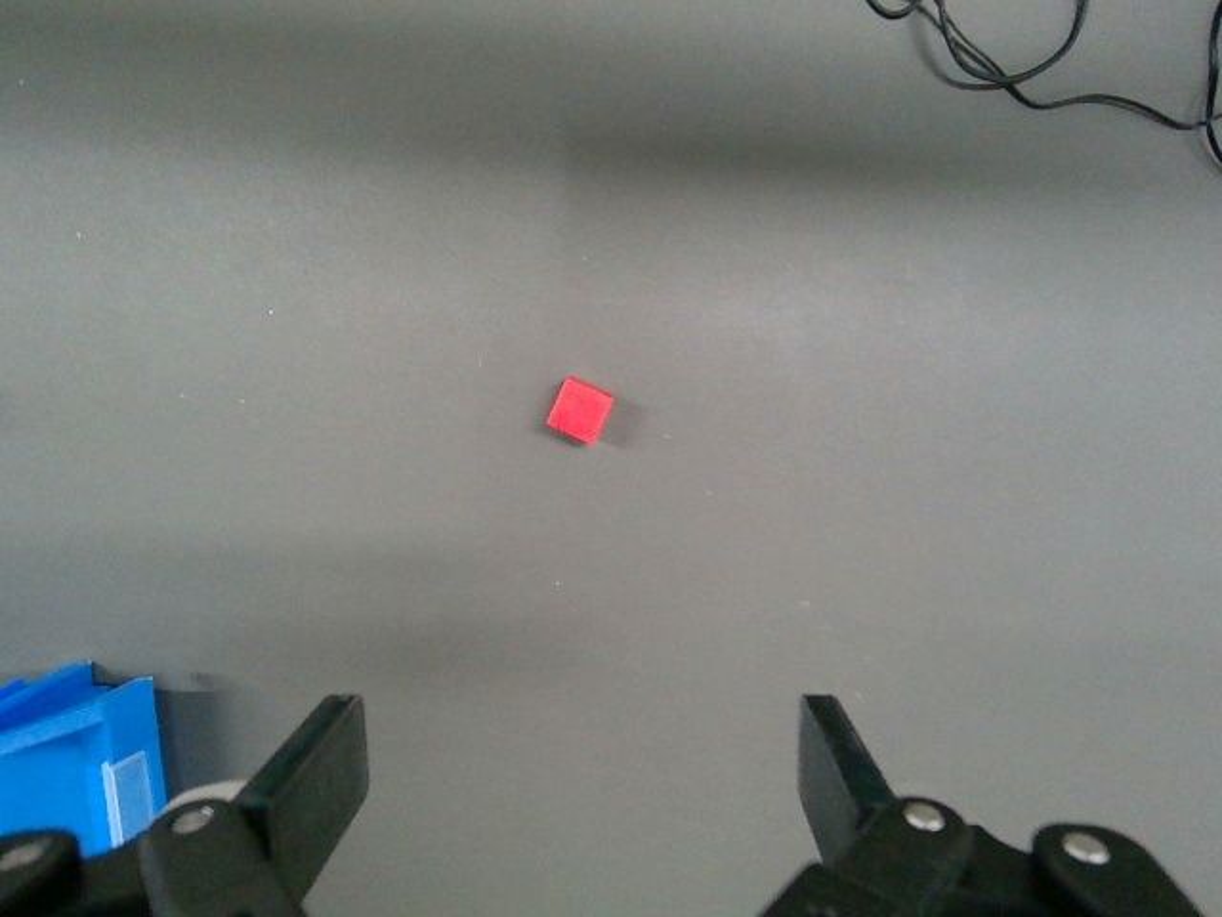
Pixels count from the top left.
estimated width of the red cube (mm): 37
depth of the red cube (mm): 530
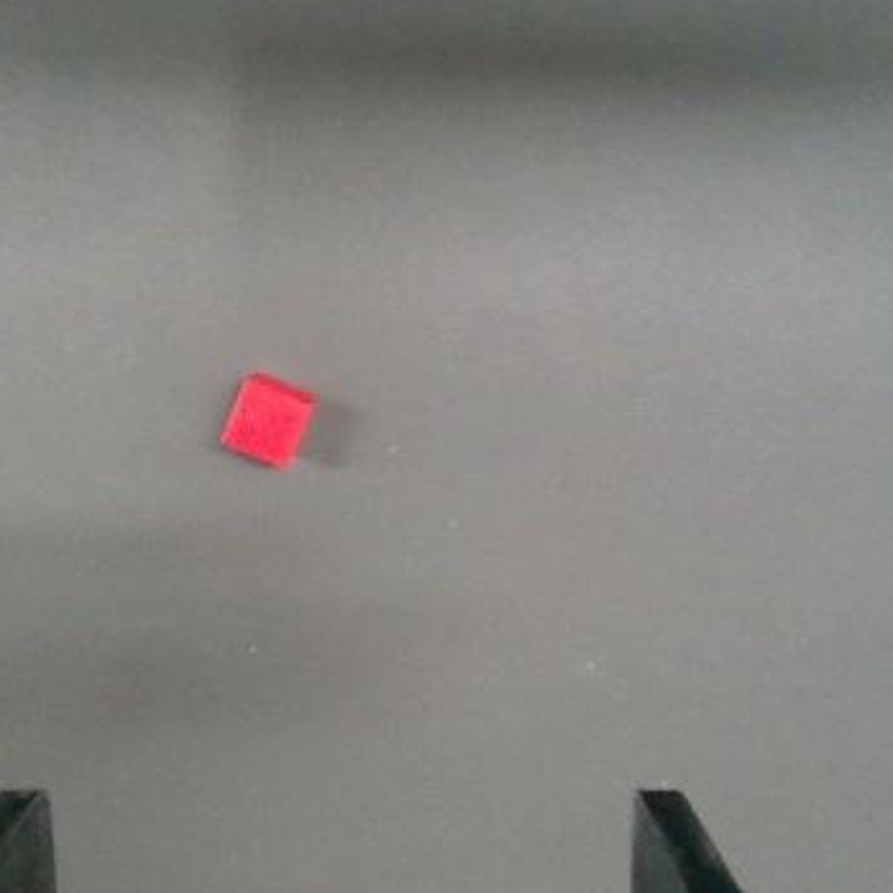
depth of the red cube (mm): 514
